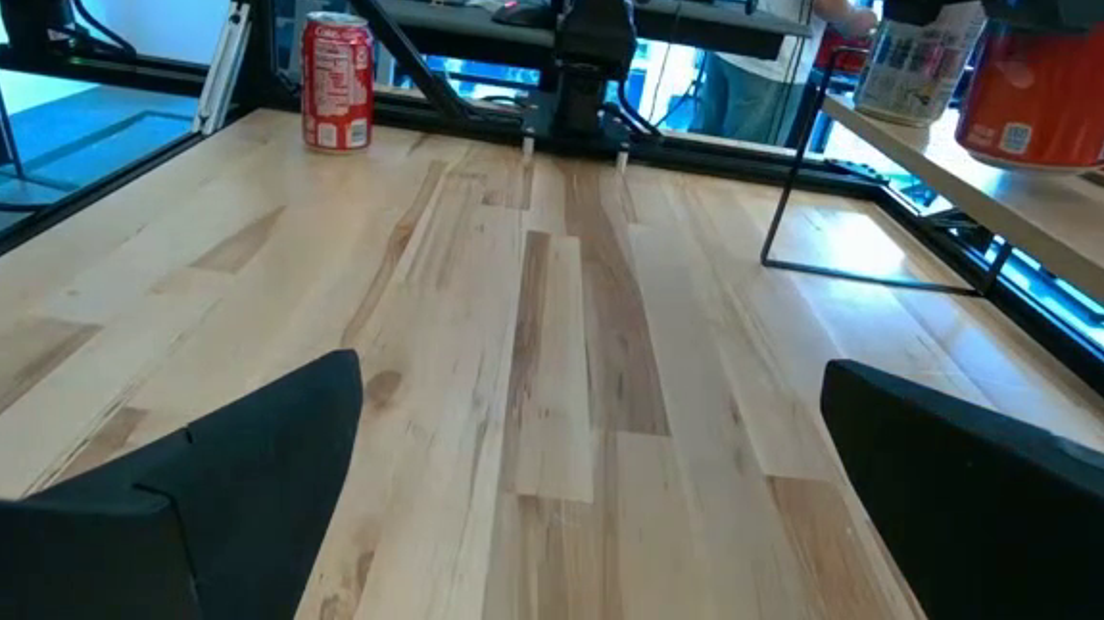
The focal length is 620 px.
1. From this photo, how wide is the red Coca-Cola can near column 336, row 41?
approx. 60 millimetres
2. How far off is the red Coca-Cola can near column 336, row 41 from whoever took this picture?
approx. 556 millimetres
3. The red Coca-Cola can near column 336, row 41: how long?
approx. 122 millimetres
